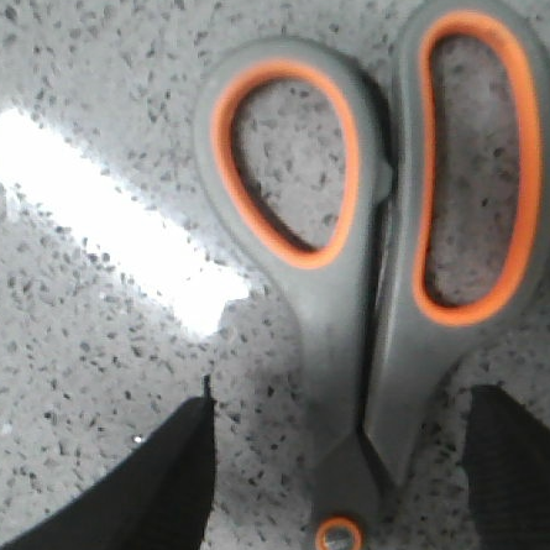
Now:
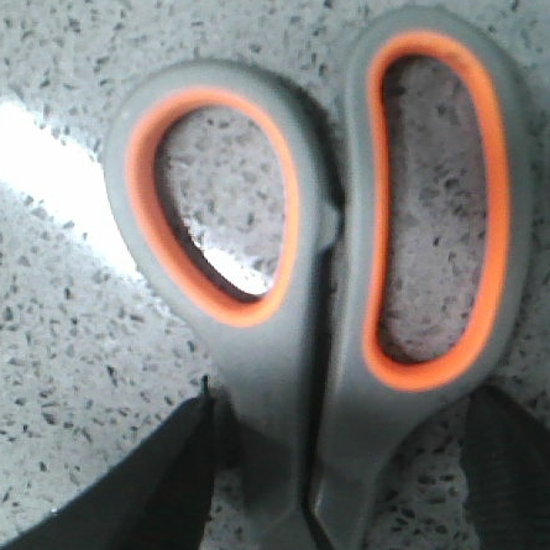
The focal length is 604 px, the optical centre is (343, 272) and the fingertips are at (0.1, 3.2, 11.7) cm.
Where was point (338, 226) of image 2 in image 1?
[392, 181]
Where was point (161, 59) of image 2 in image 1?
[252, 35]
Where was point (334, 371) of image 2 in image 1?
[387, 308]
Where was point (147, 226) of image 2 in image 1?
[229, 181]
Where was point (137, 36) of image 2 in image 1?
[234, 14]
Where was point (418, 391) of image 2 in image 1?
[460, 326]
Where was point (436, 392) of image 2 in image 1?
[476, 327]
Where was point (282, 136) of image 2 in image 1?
[346, 102]
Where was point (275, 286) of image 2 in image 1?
[337, 233]
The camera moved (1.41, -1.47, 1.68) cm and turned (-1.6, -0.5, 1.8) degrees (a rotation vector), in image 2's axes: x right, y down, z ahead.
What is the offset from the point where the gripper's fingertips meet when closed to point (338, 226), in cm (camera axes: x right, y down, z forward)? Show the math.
Match in image 1: (392, 181)
Lens distortion: small
Without the rotation = (392, 181) rotated by (1.6, 0.5, -1.8) degrees = (394, 162)
Shift in y = 162 - 226 = -64 px
Pixels from centre = 162 - 272 = -110 px
Depth = (focal length * move down - pixels from centre * move ahead) / shift = (604 * (-1.47) - (-110) * 1.68) / (-64) = (-887.88 - (-184.8)) / (-64) = -703.08 / (-64) = 11.0 cm
Right of the camera = (x - centre x) * depth / focal length = (338 - 343) * 11.0 / 604 = -0.1 cm
Down from the camera = (y - centre y) * depth / focal length = (226 - 272) * 11.0 / 604 = -0.8 cm
From the fingertips = (right, down, depth) - fingertips = (-0.1, -0.8, 11.0) - (0.1, 3.2, 11.7) = (-0.2, -4.0, -0.7) cm
Between the fingers? no
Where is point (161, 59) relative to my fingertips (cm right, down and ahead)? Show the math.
Match in image 1: (252, 35)
Lens distortion: small
Without the rotation = (252, 35) rotated by (1.6, 0.5, -1.8) degrees = (249, 19)
Shift in x = 249 - 161 = 88 px
Pixels from centre = 249 - 343 = -94 px
Depth = (focal length * move right - pixels from centre * move ahead) / shift = (604 * 1.41 - (-94) * 1.68) / 88 = (851.64 - (-157.92)) / 88 = 1009.56 / 88 = 11.5 cm
Right of the camera = (x - centre x) * depth / focal length = (161 - 343) * 11.5 / 604 = -3.5 cm
Down from the camera = (y - centre y) * depth / focal length = (59 - 272) * 11.5 / 604 = -4.1 cm
From the fingertips = (right, down, depth) - fingertips = (-3.5, -4.1, 11.5) - (0.1, 3.2, 11.7) = (-3.6, -7.3, -0.2) cm
Between the fingers? no
